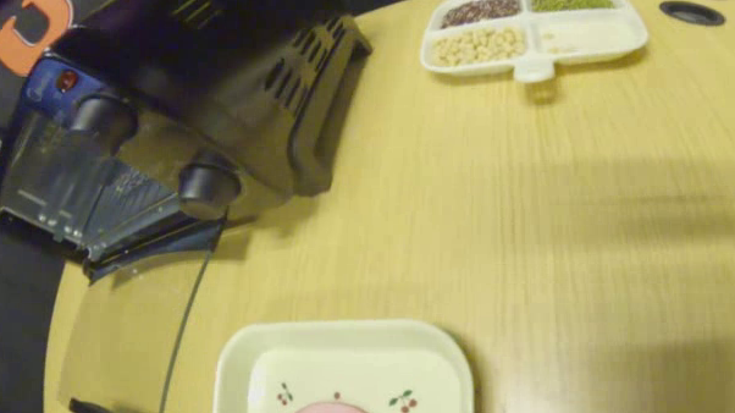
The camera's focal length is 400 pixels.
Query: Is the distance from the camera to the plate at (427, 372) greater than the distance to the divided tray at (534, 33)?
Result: no
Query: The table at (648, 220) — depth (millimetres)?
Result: Maybe 135mm.
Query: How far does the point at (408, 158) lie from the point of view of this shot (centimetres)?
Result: Approximately 23.1cm.
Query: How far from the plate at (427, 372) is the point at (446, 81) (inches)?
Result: approx 8.3in
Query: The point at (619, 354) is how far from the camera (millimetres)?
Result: 113mm or so.
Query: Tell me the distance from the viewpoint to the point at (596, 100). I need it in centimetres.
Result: Depth: 18.5cm.
